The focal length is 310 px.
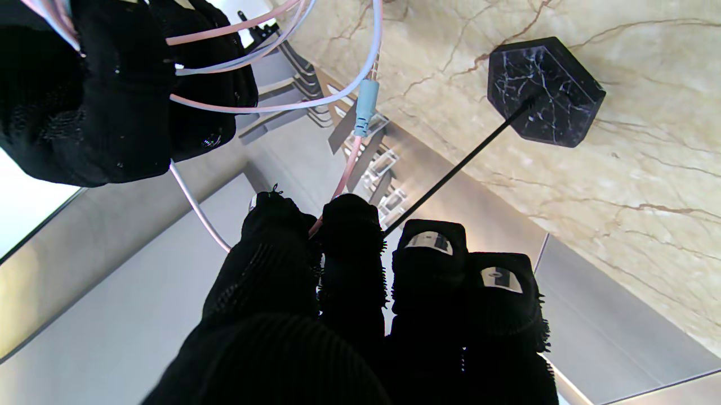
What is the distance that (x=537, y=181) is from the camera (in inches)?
13.37

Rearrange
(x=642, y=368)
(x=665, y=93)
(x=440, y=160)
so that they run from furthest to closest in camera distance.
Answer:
(x=440, y=160)
(x=642, y=368)
(x=665, y=93)

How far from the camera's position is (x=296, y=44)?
74.9 cm

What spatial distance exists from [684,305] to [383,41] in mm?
425

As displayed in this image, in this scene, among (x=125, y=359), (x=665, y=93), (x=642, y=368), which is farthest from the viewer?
(x=125, y=359)

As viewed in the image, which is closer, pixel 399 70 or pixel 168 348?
pixel 399 70

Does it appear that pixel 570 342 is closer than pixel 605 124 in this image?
No

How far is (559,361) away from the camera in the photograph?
38.6 cm

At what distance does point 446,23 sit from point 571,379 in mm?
431

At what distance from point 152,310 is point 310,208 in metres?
0.388

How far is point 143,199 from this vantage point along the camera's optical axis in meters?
0.811

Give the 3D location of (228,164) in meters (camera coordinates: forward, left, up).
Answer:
(0.785, 0.315, 0.124)

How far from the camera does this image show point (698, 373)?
0.329m

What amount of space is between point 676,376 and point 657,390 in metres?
0.027

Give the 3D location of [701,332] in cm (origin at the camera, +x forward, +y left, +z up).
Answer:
(28.7, -33.5, -11.5)

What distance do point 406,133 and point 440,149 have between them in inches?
4.99

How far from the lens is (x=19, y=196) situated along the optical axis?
81.4 centimetres

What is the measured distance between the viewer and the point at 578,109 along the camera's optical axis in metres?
0.211

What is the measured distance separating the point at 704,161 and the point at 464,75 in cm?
19.6

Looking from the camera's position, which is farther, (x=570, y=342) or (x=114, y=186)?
(x=114, y=186)

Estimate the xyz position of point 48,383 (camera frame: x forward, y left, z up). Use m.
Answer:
(0.624, 0.630, -0.355)

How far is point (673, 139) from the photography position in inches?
7.35

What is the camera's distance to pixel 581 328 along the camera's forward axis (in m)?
0.388
